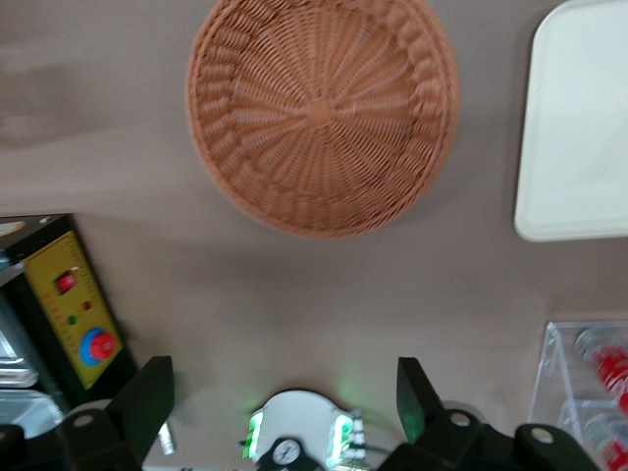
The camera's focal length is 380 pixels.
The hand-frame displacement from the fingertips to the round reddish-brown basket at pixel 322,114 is 0.021 m to the right, 0.151 m up and 0.311 m forward.
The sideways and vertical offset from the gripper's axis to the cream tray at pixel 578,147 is 0.317 m to the right and 0.112 m up.
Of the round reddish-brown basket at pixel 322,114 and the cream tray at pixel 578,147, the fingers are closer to the round reddish-brown basket.
